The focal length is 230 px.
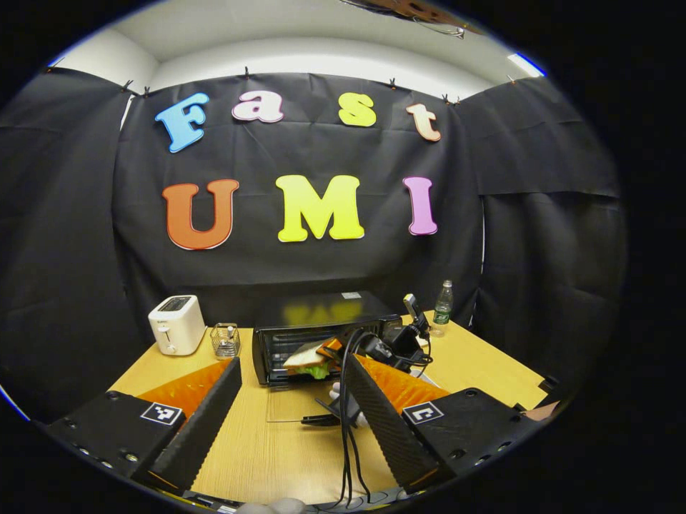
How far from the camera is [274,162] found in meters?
0.741

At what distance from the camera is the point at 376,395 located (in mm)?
92

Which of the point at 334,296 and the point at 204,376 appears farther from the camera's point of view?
the point at 334,296

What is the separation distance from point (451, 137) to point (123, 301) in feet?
5.606

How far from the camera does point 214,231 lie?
690 millimetres

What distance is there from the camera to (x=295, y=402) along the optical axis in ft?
1.244

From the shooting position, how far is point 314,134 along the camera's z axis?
772 millimetres

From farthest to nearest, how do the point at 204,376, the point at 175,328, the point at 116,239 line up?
1. the point at 116,239
2. the point at 175,328
3. the point at 204,376

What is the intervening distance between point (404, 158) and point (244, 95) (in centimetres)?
74.5

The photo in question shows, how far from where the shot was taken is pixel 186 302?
543 millimetres

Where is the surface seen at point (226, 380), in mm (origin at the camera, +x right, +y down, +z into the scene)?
(-61, 79, 97)

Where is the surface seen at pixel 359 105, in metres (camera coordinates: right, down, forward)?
(0.117, -0.770, 0.813)

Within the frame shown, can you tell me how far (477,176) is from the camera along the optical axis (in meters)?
0.954

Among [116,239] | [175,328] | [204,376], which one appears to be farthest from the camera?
[116,239]

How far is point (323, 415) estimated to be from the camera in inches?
12.74

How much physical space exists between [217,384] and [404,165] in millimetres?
999

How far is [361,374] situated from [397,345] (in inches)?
9.44

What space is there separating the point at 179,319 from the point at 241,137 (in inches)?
29.46

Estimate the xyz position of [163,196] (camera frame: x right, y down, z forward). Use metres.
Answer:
(-0.637, -0.264, 0.612)

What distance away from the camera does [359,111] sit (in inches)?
32.17

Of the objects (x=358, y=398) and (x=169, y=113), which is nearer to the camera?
(x=358, y=398)

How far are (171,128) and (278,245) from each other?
2.416ft
